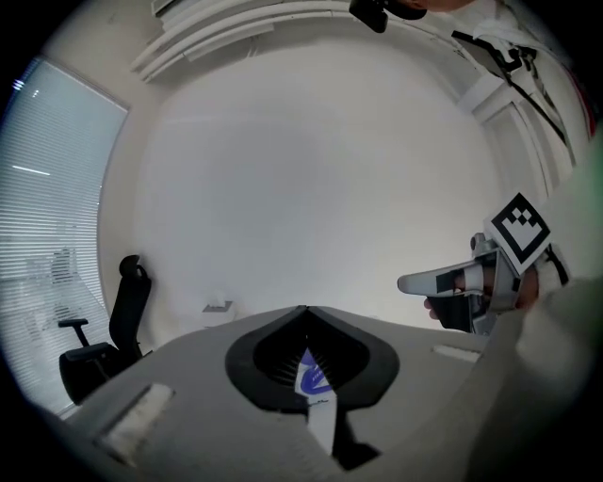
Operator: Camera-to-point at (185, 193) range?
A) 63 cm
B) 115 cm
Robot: A
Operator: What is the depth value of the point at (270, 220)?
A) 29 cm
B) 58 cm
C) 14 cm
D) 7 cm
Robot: B
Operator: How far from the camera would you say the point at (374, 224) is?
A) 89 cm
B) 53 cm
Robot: B
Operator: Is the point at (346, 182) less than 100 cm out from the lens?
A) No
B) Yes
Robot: B
